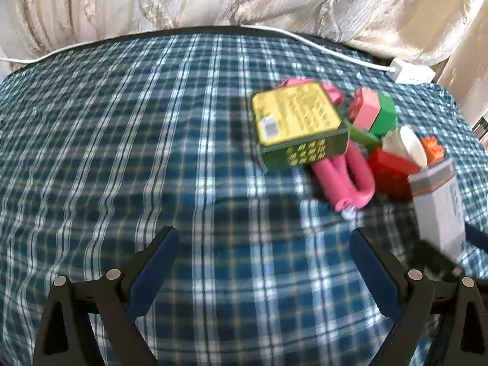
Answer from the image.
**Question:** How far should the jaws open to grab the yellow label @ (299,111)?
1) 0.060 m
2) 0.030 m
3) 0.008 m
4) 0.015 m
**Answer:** 1) 0.060 m

